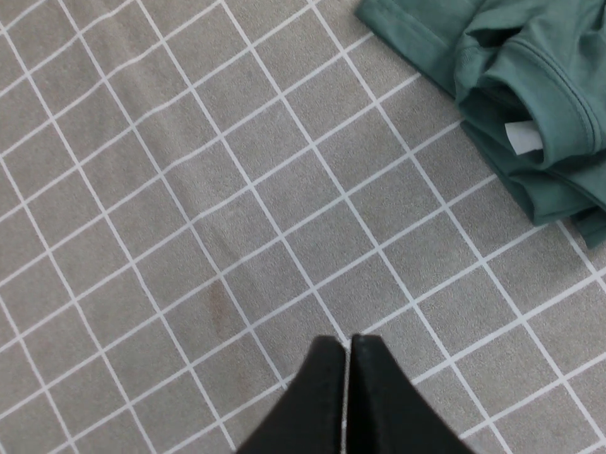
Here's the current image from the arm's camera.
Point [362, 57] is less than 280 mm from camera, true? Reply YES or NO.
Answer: NO.
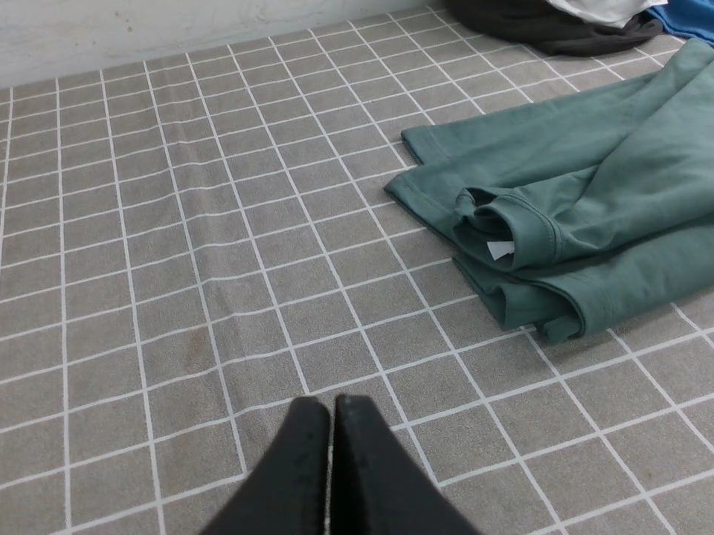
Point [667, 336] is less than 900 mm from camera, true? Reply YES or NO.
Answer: YES.
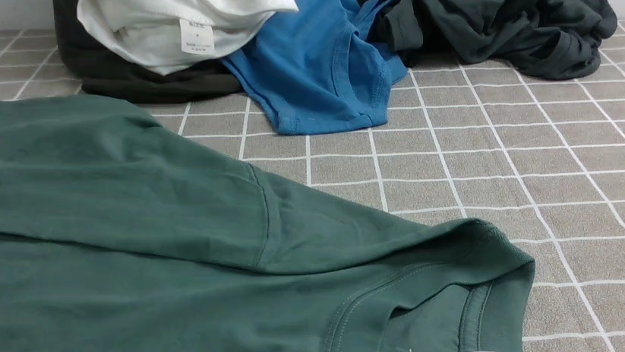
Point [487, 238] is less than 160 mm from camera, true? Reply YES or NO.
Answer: NO.
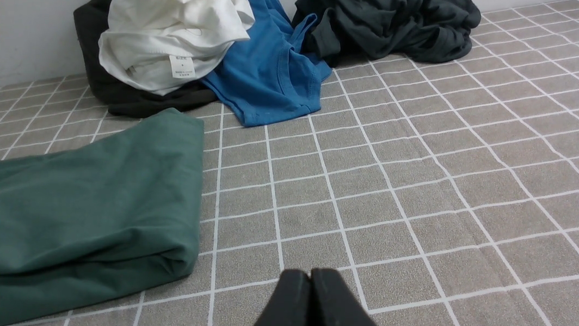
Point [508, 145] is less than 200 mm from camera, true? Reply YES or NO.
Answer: NO.
